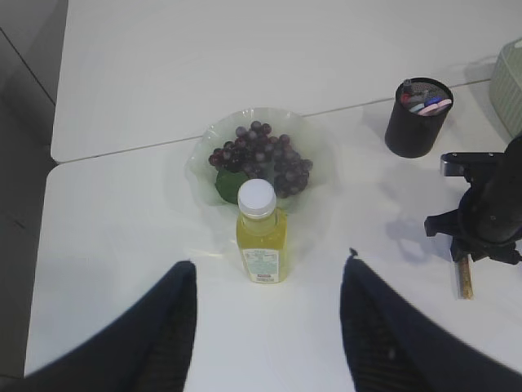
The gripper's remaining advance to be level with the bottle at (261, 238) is 30 cm.
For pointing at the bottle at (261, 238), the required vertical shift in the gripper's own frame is down.
